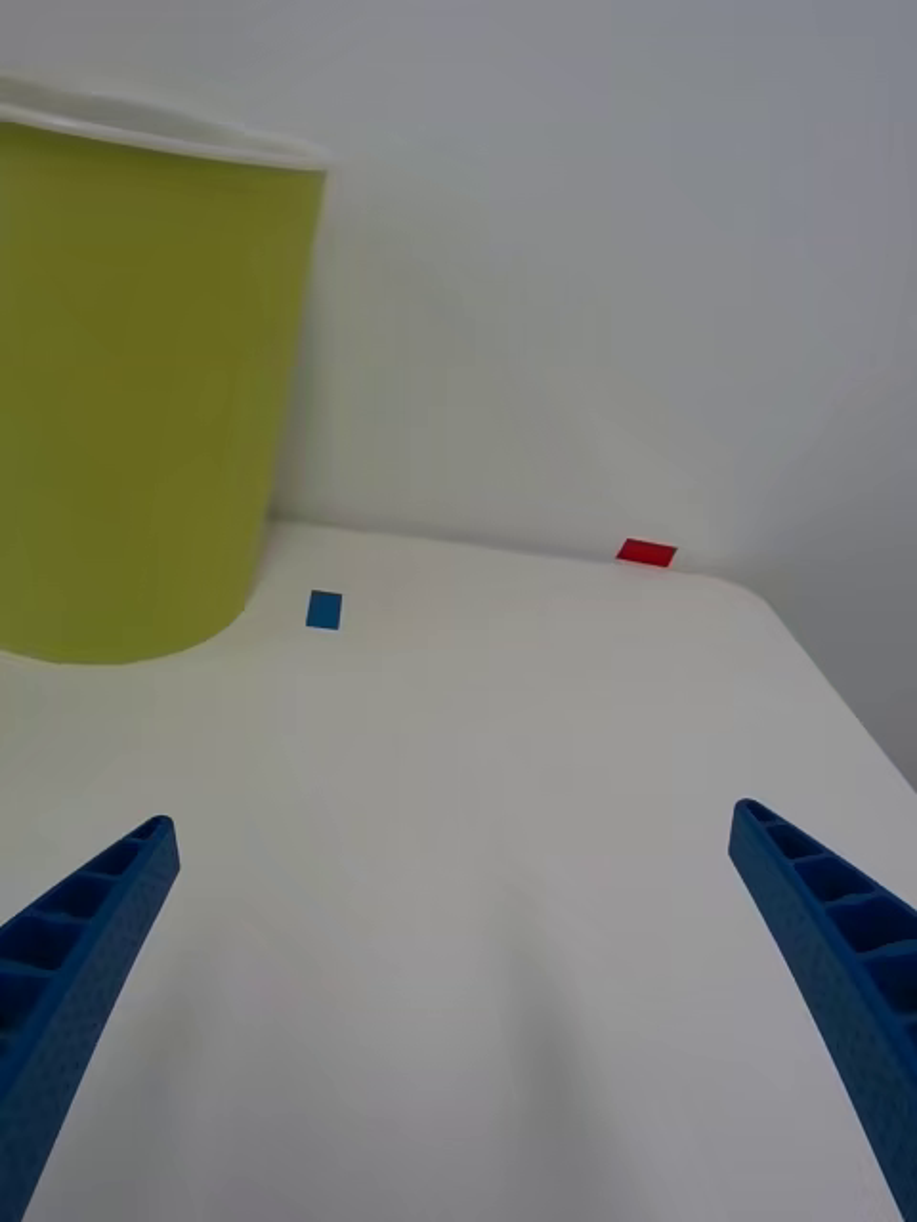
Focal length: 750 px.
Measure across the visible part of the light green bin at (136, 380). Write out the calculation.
Actual size ≈ 28.5 cm
Edges: (163, 111), (163, 653)
Size in the image = 653 − 111 = 542 px
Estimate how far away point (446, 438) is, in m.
0.512
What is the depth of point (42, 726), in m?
0.330
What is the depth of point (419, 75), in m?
0.390
